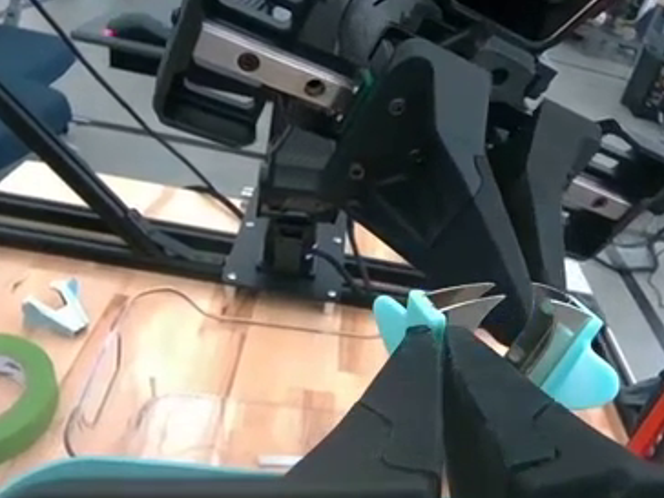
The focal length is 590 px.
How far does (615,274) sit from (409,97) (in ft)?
9.02

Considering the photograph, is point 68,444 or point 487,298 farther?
point 68,444

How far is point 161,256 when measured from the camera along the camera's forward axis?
2.100 feet

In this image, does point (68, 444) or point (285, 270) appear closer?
point (68, 444)

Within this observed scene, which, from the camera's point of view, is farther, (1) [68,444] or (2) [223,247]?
(2) [223,247]

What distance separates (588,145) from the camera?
0.20m

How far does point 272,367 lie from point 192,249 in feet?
0.64

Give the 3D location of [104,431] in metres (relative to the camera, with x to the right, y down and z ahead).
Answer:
(-0.178, 0.144, 0.479)

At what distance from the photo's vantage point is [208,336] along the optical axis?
584 mm

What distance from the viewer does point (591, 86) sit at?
5.17m

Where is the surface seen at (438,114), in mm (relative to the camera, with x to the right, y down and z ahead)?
(31, -39, 168)

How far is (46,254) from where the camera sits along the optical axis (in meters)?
0.65

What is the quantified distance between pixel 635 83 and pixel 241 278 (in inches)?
207.56

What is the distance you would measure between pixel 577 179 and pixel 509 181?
48 millimetres

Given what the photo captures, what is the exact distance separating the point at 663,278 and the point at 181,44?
116.03 inches

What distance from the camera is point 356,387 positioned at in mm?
560

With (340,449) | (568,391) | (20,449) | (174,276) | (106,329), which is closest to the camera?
(340,449)

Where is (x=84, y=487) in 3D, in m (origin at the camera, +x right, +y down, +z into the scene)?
(-0.014, 0.014, 0.036)

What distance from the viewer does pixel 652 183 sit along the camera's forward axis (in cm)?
21.8

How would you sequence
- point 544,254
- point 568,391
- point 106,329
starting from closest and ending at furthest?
point 568,391 < point 544,254 < point 106,329

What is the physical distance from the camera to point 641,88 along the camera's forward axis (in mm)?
4792

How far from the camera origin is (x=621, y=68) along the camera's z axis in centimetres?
584.3

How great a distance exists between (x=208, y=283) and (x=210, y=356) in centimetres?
10.8
